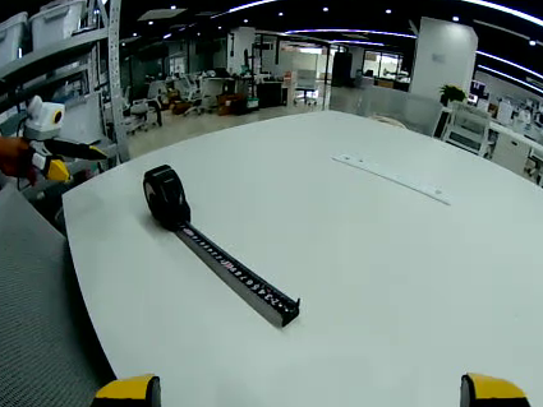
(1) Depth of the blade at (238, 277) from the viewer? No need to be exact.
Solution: 11in.
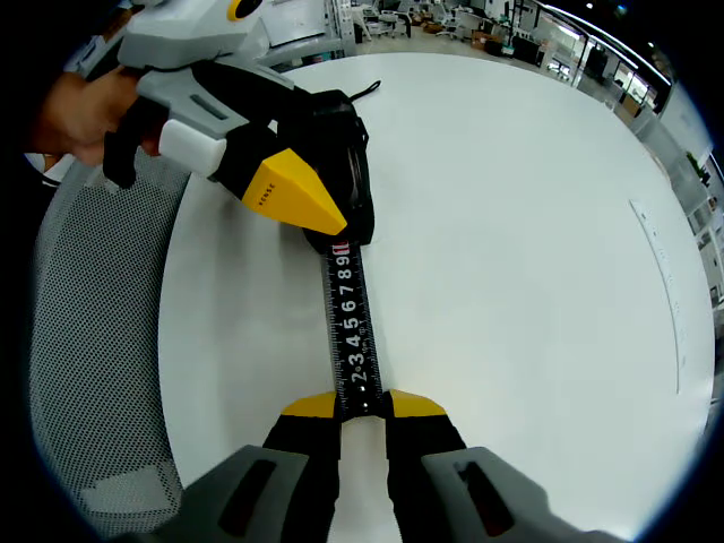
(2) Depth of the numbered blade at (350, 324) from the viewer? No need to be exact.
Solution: 5in.
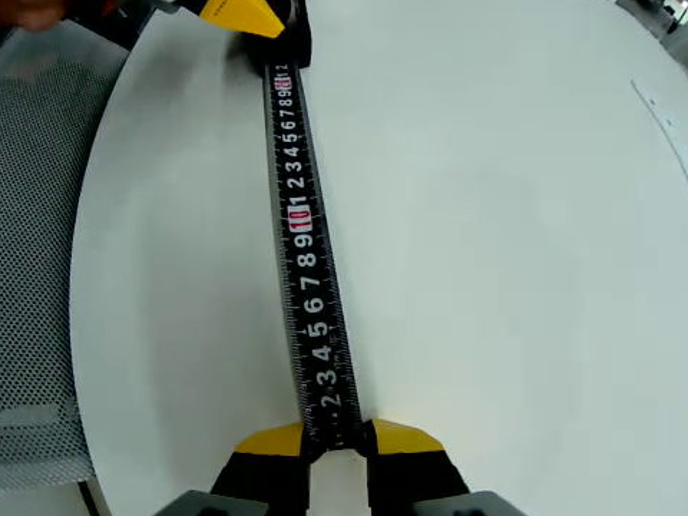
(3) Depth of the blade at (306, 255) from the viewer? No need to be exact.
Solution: 5in.
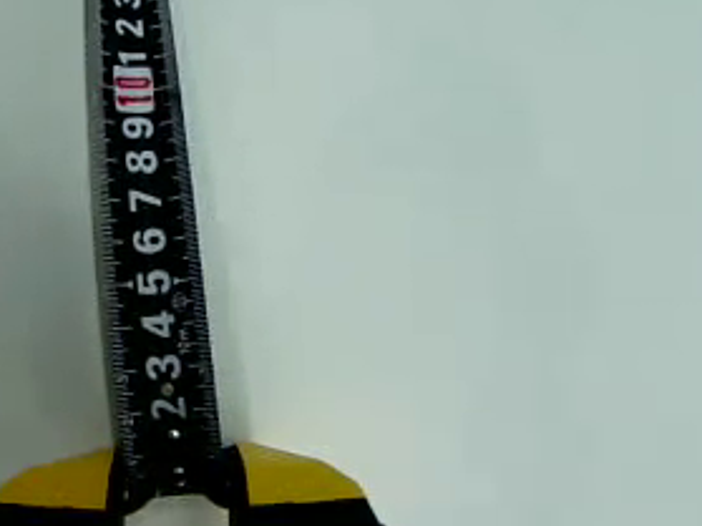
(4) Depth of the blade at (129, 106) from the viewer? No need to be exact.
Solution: 5in.
